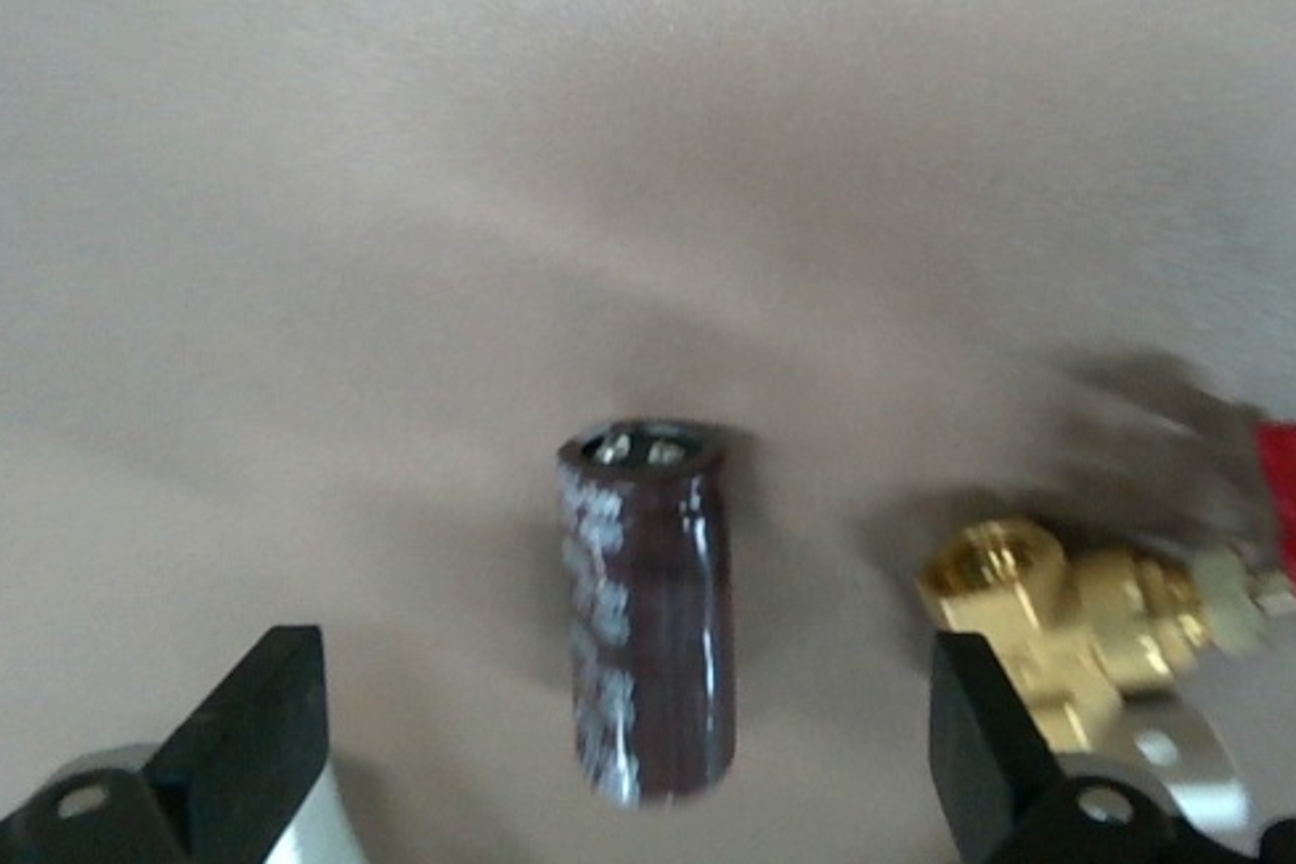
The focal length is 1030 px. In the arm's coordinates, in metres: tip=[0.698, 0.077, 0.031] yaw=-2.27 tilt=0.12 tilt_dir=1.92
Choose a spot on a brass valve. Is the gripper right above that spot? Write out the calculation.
Brass valve: at (1098, 629)
Going straight down, the gripper lands at: (635, 648)
Gap right in the picture ≈ 0.077 m
Gap up in the picture ≈ 0.005 m
Picture right, in the arm's axes = (cos(yaw), sin(yaw)) = (cos(-2.27), sin(-2.27)) = (-0.644, -0.765)
Picture up, in the arm's axes = (-sin(yaw), cos(yaw)) = (0.765, -0.644)
Move = gap right × picture right + gap up × picture up = 0.077 × (-0.644, -0.765) + 0.005 × (0.765, -0.644) = (-0.046, -0.062) m
New position = tip + move = (0.698, 0.077) + (-0.046, -0.062) = (0.652, 0.015) m
Distance to move = √((-0.046)² + (-0.062)²) = 0.077 m
Lined up (within 0.02 m)? 0.077 ≥ 0.02, so no
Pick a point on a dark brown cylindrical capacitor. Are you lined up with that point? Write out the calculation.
Dark brown cylindrical capacitor: at (645, 531)
Going straight down, the gripper lands at: (635, 648)
Gap right in the picture ≈ 0.002 m
Gap up in the picture ≈ 0.021 m
Picture right, in the arm's axes = (cos(yaw), sin(yaw)) = (cos(-2.27), sin(-2.27)) = (-0.644, -0.765)
Picture up, in the arm's axes = (-sin(yaw), cos(yaw)) = (0.765, -0.644)
Move = gap right × picture right + gap up × picture up = 0.002 × (-0.644, -0.765) + 0.021 × (0.765, -0.644) = (0.015, -0.015) m
New position = tip + move = (0.698, 0.077) + (0.015, -0.015) = (0.713, 0.062) m
Distance to move = √(0.015² + (-0.015)²) = 0.021 m
Lined up (within 0.02 m)? 0.021 ≥ 0.02, so no
